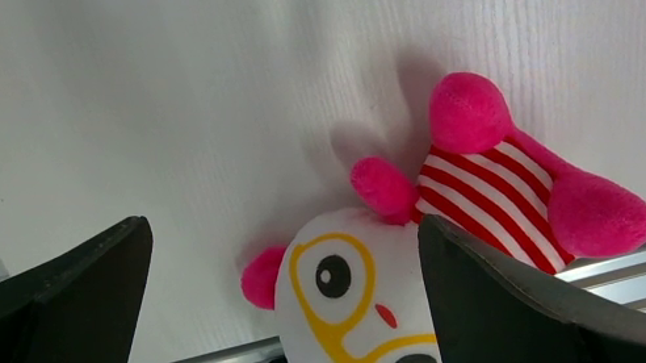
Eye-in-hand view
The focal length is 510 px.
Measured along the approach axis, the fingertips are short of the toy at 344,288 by 0.03 metres.
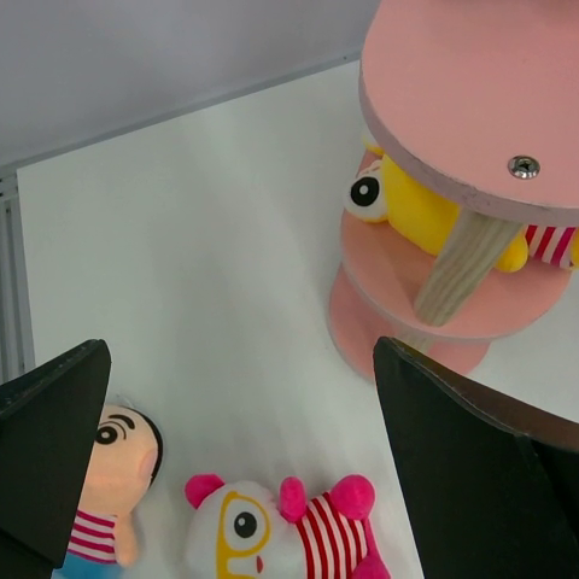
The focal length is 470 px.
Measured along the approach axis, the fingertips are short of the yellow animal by 0.20 metres.
